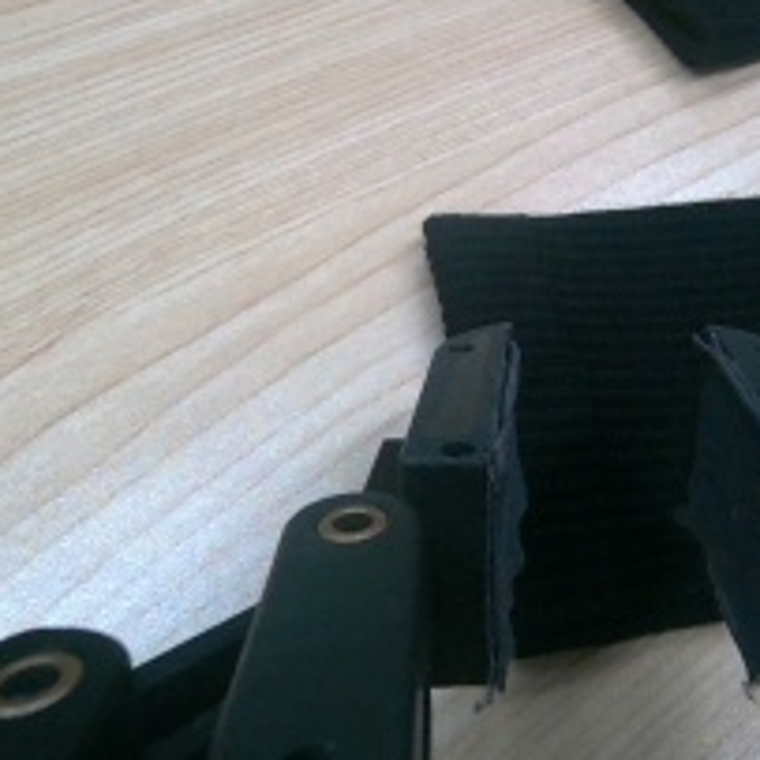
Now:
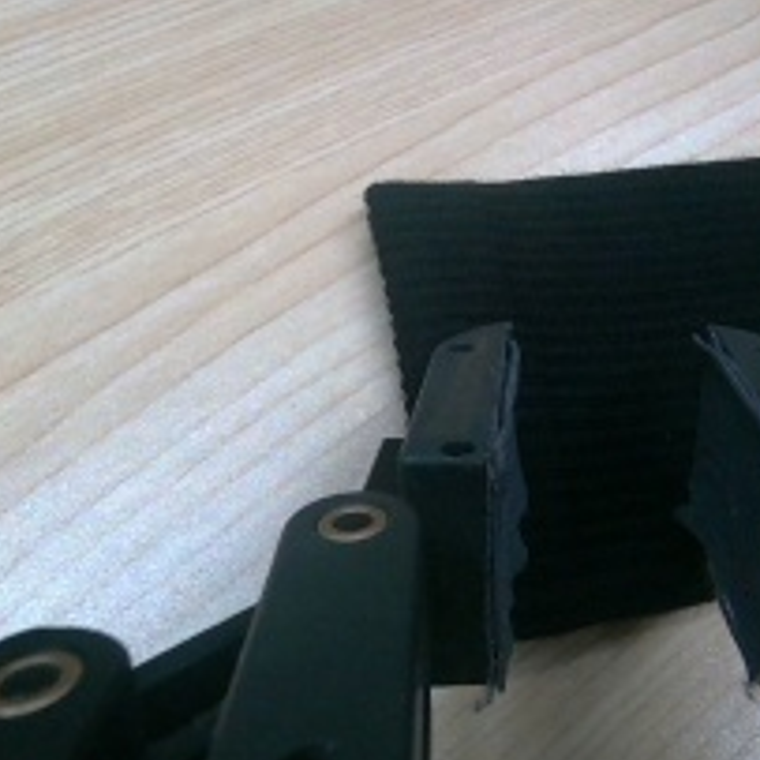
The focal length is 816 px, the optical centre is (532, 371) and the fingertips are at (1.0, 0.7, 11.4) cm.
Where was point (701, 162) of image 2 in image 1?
[740, 198]
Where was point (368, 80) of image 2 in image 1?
[423, 116]
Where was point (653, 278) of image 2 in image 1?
[694, 308]
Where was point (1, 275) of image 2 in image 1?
[84, 295]
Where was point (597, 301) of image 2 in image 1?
[641, 329]
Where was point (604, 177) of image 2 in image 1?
[648, 211]
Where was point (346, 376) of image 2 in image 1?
[404, 395]
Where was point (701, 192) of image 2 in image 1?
[739, 227]
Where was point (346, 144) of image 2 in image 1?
[402, 176]
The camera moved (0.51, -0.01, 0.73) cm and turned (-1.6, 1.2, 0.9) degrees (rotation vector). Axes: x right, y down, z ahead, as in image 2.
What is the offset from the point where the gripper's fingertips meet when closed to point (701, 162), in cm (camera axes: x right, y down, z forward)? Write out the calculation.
In image 1: (740, 198)
Lens distortion: small
Without the rotation = (740, 198) rotated by (1.6, -1.2, -0.9) degrees = (720, 172)
Parallax in x = 720 - 701 = 19 px
Pixels from centre = 720 - 532 = 188 px
Depth = (focal length · move right - pixels from centre · move ahead) / parallax = (816 · 0.51 - 188 · 0.73) / 19 = (416.16 - 137.24) / 19 = 278.92 / 19 = 14.7 cm
Right of the camera = (x - centre x) · depth / focal length = (701 - 532) · 14.7 / 816 = 3.0 cm
Down from the camera = (y - centre y) · depth / focal length = (162 - 371) · 14.7 / 816 = -3.8 cm
From the fingertips = (right, down, depth) - fingertips = (3.0, -3.8, 14.7) - (1.0, 0.7, 11.4) = (2.0, -4.5, 3.3) cm
Is that point where the fingertips would close? no
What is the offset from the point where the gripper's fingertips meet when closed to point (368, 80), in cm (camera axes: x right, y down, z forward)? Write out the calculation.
In image 1: (423, 116)
Lens distortion: small
Without the rotation = (423, 116) rotated by (1.6, -1.2, -0.9) degrees = (400, 92)
Parallax in x = 400 - 368 = 32 px
Pixels from centre = 400 - 532 = -132 px
Depth = (focal length · move right - pixels from centre · move ahead) / parallax = (816 · 0.51 - (-132) · 0.73) / 32 = (416.16 - (-96.36)) / 32 = 512.52 / 32 = 16.0 cm
Right of the camera = (x - centre x) · depth / focal length = (368 - 532) · 16.0 / 816 = -3.2 cm
Down from the camera = (y - centre y) · depth / focal length = (80 - 371) · 16.0 / 816 = -5.7 cm
From the fingertips = (right, down, depth) - fingertips = (-3.2, -5.7, 16.0) - (1.0, 0.7, 11.4) = (-4.2, -6.4, 4.6) cm
Is that point where the fingertips would close? no
